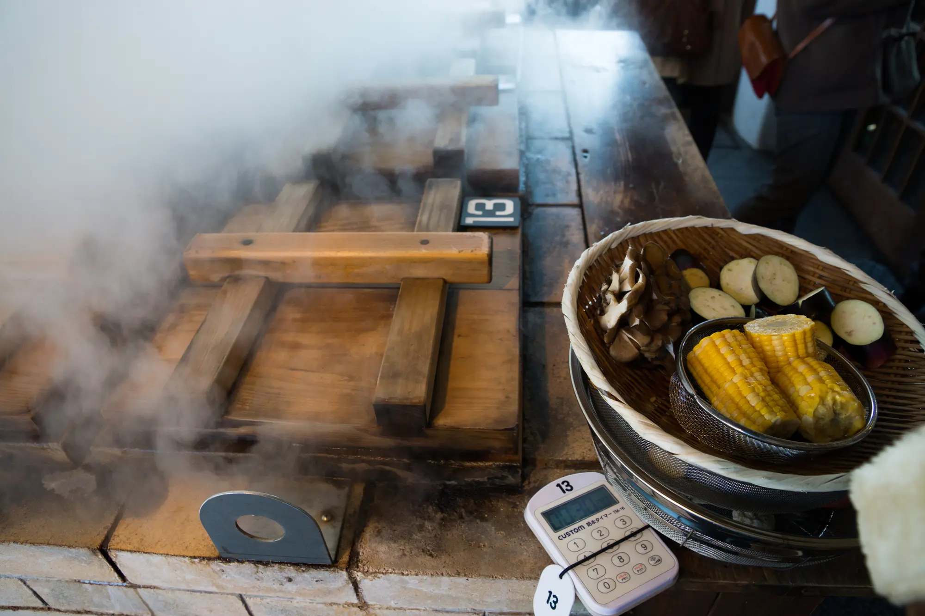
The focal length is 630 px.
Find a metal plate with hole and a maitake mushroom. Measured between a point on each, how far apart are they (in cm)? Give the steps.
Metal plate with hole: pixel (278, 524), depth ≈ 44.9 cm
Maitake mushroom: pixel (644, 305), depth ≈ 46.6 cm
Difference in the image plane ≈ 30.8 cm
Depth difference = 46.6 - 44.9 = 1.7 cm
Distance = √(difference in the image plane² + depth difference²) = √(30.8² + 1.7²) = 30.8 cm
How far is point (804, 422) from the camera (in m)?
0.415
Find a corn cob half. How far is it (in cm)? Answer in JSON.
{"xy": [740, 384], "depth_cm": 41.7}
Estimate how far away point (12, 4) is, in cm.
52.4
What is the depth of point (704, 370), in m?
0.442
